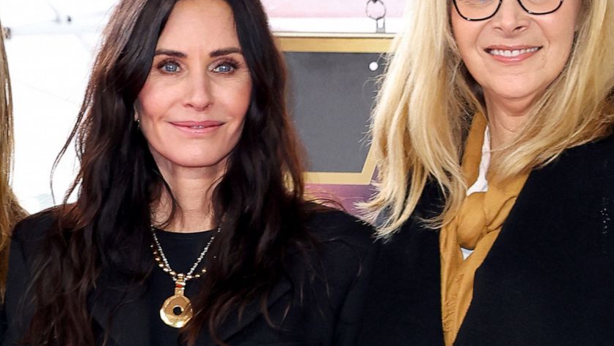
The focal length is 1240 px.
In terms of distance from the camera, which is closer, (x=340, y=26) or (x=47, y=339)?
(x=47, y=339)

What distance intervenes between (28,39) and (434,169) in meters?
1.65

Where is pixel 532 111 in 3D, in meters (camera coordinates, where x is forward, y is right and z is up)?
(2.88, 0.51, 0.14)

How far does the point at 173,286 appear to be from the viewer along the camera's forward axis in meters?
2.89

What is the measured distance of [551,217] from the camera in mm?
2743

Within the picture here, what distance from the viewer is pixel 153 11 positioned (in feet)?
9.58

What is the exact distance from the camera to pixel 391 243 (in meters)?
2.93

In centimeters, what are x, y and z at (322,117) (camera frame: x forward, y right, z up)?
(390, 5, 17)

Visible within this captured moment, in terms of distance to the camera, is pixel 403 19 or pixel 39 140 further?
pixel 39 140

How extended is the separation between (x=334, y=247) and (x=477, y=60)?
542mm

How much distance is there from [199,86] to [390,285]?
2.08 feet

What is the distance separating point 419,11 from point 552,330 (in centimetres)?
83

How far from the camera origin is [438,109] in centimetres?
302

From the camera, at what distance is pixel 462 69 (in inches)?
121

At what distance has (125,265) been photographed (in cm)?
290

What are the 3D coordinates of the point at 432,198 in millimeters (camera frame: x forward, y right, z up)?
(2971, 296, -61)

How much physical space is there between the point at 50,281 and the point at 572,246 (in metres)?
1.17

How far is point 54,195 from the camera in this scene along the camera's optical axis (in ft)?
12.7

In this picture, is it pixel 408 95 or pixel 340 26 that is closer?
pixel 408 95

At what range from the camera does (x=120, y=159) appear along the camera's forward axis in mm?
3043

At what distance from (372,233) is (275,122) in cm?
36
